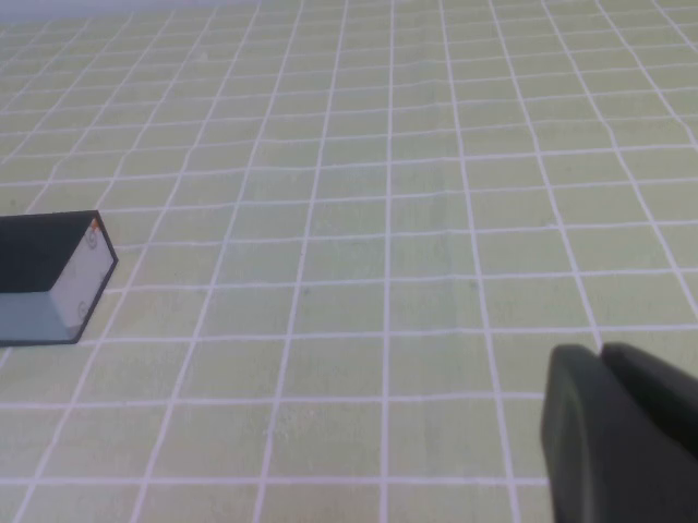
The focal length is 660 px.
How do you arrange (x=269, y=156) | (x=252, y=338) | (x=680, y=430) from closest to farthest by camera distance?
(x=680, y=430) < (x=252, y=338) < (x=269, y=156)

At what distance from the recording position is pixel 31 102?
62.1cm

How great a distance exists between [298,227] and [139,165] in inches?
6.38

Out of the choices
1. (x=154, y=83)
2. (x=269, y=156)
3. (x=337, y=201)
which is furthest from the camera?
(x=154, y=83)

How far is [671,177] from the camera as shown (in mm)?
427

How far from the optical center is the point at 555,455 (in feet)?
0.37

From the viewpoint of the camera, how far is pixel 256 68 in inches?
25.04

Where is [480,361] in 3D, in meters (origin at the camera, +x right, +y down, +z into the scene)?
(0.065, 0.042, 0.322)

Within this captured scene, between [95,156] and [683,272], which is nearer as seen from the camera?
[683,272]

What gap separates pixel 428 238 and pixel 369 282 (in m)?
0.05

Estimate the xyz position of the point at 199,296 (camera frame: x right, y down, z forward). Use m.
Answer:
(-0.085, 0.012, 0.381)

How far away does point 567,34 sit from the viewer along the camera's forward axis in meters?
0.63

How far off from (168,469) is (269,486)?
0.155 feet

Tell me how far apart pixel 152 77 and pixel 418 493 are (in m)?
0.51

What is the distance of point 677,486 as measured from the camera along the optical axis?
0.226 ft

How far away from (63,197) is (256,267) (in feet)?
0.59

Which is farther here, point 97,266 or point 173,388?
point 97,266

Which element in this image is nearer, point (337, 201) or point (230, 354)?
point (230, 354)

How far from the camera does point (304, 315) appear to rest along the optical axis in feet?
1.18

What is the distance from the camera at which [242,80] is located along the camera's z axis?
0.62 m

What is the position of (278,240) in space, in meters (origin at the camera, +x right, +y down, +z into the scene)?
(-0.043, -0.022, 0.417)

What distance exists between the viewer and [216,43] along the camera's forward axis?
696mm

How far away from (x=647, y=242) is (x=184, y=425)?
0.888 feet
